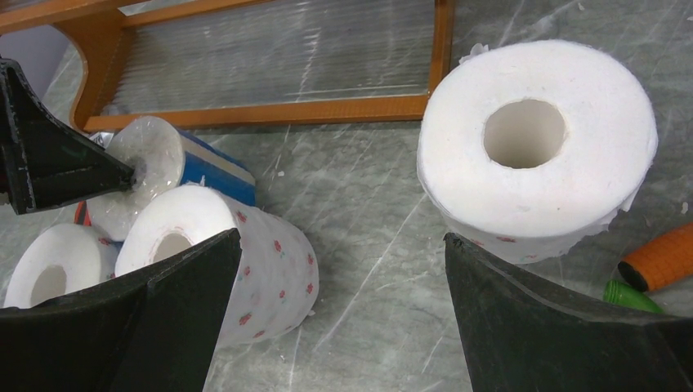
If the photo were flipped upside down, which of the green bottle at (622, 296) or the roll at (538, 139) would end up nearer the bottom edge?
the roll
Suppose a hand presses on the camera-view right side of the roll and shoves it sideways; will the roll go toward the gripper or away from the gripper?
toward the gripper
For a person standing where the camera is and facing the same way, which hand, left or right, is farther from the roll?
left
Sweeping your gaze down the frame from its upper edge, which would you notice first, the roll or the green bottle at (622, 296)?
the roll
